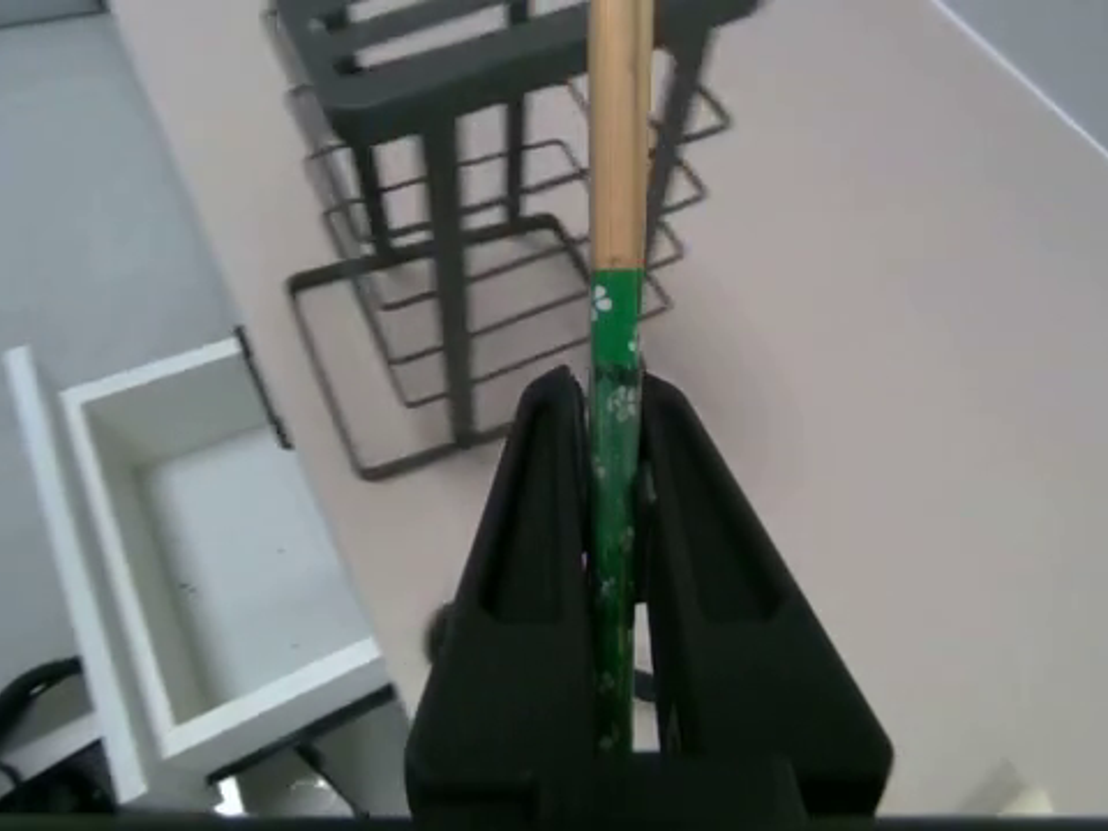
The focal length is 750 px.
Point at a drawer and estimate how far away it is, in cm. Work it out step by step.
Pixel: (227, 649)
Endpoints: (146, 364), (256, 748)
Apparent size = sqrt((256 - 146)**2 + (748 - 364)**2) = 399 px
True size ~ 33.8 cm
Depth = focal length * true size / apparent size = 750 * 33.8 / 399 = 63.5 cm
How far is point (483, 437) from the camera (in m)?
0.33
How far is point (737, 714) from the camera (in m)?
0.07
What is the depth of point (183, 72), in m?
0.40
